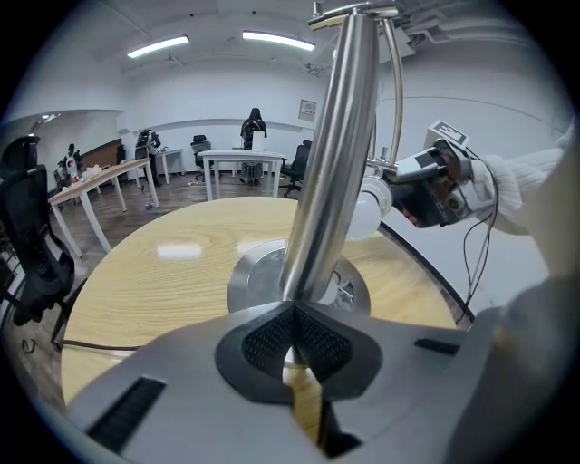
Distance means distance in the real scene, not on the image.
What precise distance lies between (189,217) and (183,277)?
16.4 cm

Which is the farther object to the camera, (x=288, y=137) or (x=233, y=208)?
(x=288, y=137)

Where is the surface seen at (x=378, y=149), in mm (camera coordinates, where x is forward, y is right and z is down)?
(2018, 1559, -1500)

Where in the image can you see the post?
(331, 153)

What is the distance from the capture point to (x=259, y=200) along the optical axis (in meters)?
0.368

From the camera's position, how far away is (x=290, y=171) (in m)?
2.386

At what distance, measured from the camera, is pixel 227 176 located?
10.752 ft

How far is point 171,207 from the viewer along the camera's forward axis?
1660mm

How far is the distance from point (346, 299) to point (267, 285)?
8.3 centimetres

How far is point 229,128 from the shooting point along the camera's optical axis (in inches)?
113.80

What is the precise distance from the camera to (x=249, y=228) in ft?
0.854

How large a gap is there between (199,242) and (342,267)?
226mm

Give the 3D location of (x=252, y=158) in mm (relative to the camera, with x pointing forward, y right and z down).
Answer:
(1273, -407, -765)

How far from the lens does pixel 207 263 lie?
177mm

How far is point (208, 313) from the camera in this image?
0.400ft

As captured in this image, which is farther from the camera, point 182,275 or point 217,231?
point 217,231

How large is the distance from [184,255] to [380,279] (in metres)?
0.314

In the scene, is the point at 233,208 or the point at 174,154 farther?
the point at 174,154
